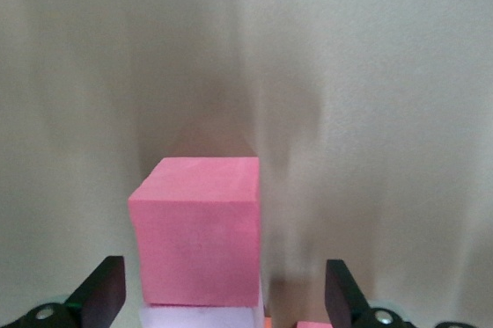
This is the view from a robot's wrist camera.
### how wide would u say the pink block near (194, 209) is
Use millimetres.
58 millimetres

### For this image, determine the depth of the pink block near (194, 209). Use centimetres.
15.5 centimetres

